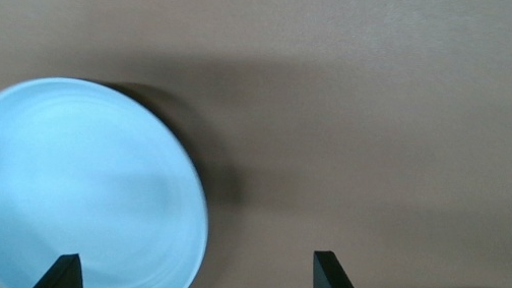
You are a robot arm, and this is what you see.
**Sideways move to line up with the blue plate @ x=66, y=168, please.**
That's 11.3cm to the left.

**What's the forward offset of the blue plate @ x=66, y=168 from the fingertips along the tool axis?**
That'd be 14.9cm.

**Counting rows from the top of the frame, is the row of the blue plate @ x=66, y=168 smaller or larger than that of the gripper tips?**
The row number is smaller for the blue plate @ x=66, y=168.

